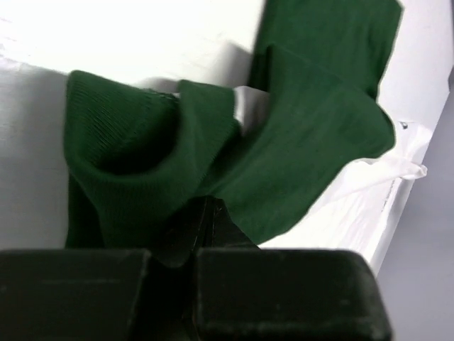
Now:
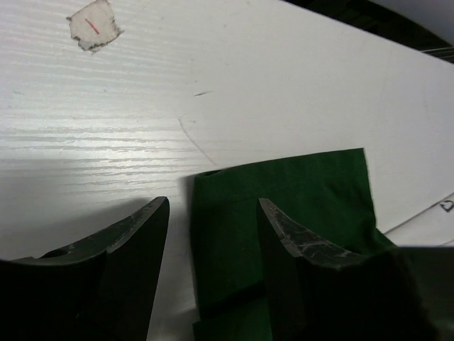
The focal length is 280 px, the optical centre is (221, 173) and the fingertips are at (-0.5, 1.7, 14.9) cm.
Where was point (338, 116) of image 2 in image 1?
out of view
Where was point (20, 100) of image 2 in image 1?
out of view
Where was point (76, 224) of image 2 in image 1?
out of view
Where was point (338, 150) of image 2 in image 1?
out of view
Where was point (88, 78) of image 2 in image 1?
out of view
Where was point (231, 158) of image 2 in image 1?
out of view
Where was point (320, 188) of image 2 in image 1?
[364, 22]
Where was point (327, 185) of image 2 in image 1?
[368, 25]
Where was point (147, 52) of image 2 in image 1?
out of view
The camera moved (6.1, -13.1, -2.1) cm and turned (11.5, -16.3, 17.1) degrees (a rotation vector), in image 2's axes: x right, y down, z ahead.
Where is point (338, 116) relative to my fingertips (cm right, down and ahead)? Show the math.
Match in image 1: out of view, so can't triangulate
Estimated depth ≈ 25.8 cm
Right of the camera = (x − centre x) × depth / focal length = (338 − 221) × 25.8 / 280 = 10.8 cm
Down from the camera = (y − centre y) × depth / focal length = (116 − 173) × 25.8 / 280 = -5.3 cm
Offset = (right, down, depth) − fingertips = (10.8, -5.3, 25.8) − (-0.5, 1.7, 14.9) = (11.3, -7.0, 10.9) cm
Between the fingers? no
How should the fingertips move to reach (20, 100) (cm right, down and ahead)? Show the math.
Match in image 1: out of view, so can't triangulate
Estimated depth ≈ 13.3 cm
Right of the camera ≈ -9.7 cm
Down from the camera ≈ -3.5 cm
Offset = (right, down, depth) − fingertips = (-9.7, -3.5, 13.3) − (-0.5, 1.7, 14.9) = (-9.2, -5.2, -1.6) cm
Between the fingers? no
